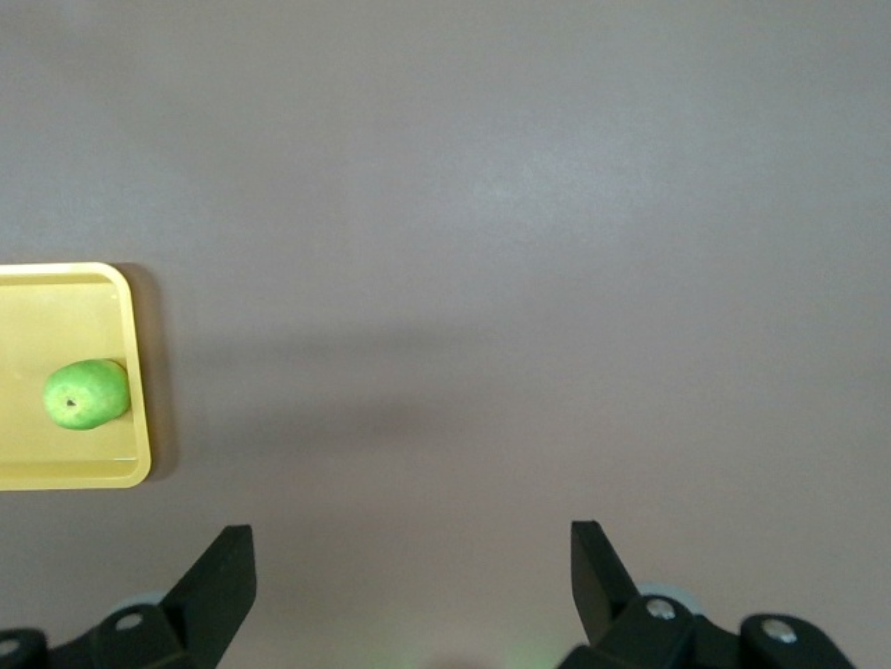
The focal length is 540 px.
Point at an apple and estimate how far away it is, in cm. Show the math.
Position in the image: (88, 395)
Opposite edges: (80, 361), (93, 428)
Apparent size = √((93 - 80)² + (428 - 361)²) = 68 px
Actual size ≈ 7.5 cm
Distance = focal length × actual size / apparent size = 540 × 7.5 / 68 = 59.6 cm
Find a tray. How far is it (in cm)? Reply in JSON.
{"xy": [137, 404], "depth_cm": 61.3}
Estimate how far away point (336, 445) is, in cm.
64.4
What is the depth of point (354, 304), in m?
0.615
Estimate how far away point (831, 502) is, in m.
0.633
